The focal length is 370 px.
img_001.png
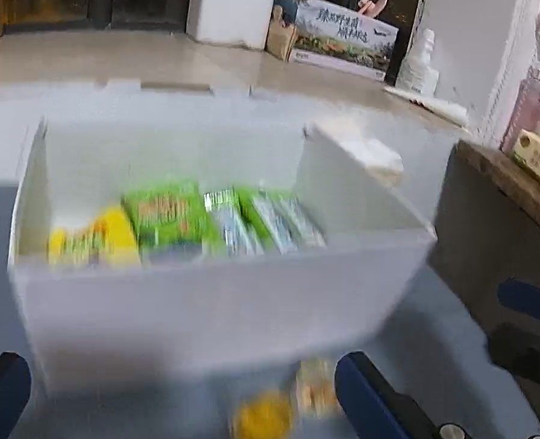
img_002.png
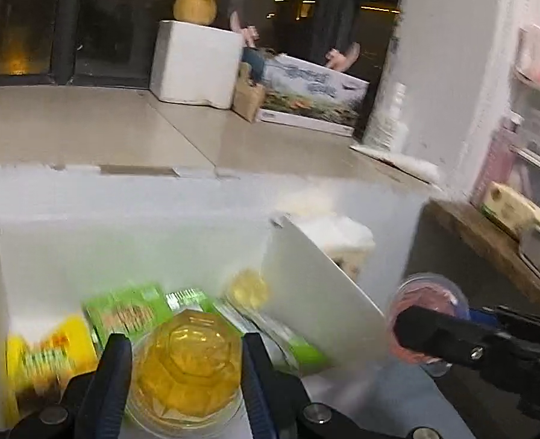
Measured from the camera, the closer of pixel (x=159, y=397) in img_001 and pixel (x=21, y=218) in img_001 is pixel (x=21, y=218) in img_001.
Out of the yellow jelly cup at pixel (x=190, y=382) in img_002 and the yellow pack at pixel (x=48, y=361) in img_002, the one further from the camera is the yellow pack.
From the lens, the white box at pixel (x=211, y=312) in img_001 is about 20.4 centimeters away.
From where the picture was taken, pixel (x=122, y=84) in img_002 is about 81.9 centimeters away.
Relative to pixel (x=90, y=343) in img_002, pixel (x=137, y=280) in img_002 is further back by 7.4 centimeters.
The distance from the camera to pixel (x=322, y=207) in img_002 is 55.7 centimeters.
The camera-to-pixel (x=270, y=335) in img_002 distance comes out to 34.8 centimeters.
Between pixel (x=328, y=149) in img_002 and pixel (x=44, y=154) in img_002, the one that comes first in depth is pixel (x=44, y=154) in img_002.
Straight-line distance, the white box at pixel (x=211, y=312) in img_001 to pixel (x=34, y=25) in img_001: 88.1 centimeters.
